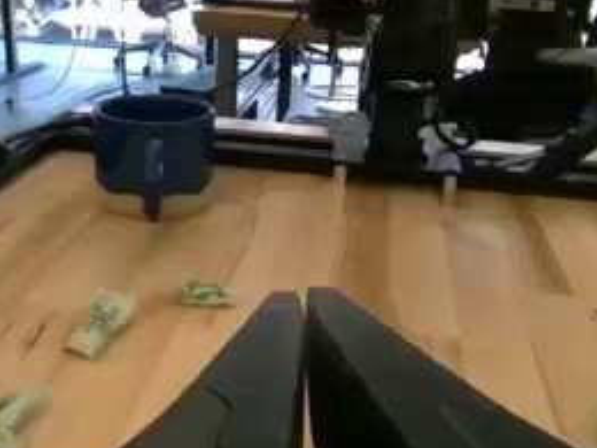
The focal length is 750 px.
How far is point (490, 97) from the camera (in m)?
0.708
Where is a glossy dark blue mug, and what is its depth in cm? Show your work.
Position in the image: (152, 127)
Endpoints: (97, 157), (212, 157)
Size in the image = 212 - 97 = 115 px
Physical size ≈ 9.7 cm
Distance = focal length × physical size / size in the image = 750 × 9.7 / 115 = 63.3 cm
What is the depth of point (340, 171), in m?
0.757
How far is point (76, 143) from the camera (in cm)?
81.4
